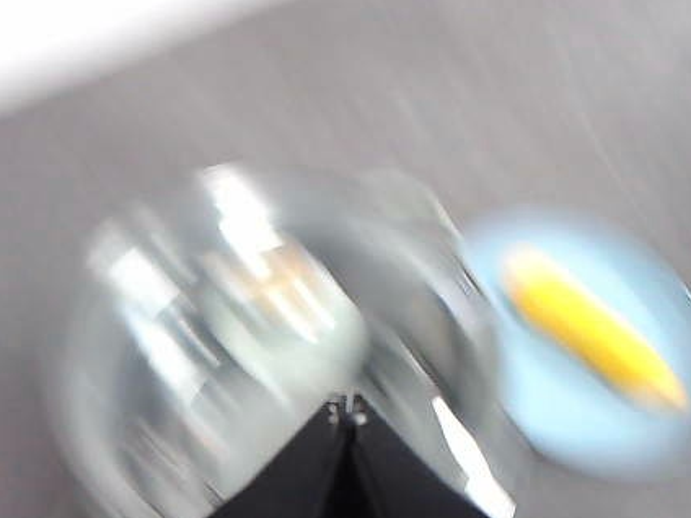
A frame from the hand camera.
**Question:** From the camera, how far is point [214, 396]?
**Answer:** 45.5cm

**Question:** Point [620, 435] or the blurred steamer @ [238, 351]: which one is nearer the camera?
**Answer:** the blurred steamer @ [238, 351]

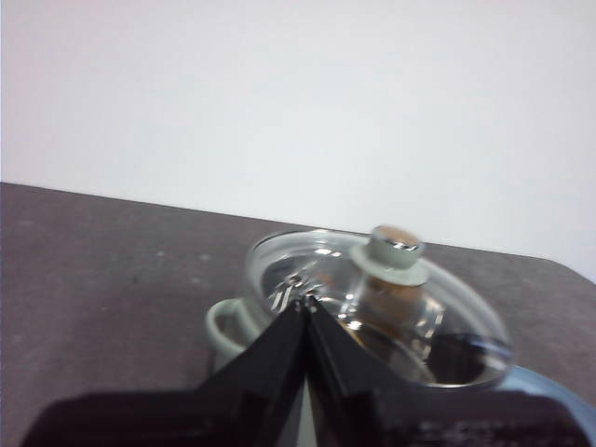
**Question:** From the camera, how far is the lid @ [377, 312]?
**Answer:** 38.6cm

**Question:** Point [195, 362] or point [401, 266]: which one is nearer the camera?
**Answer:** point [401, 266]

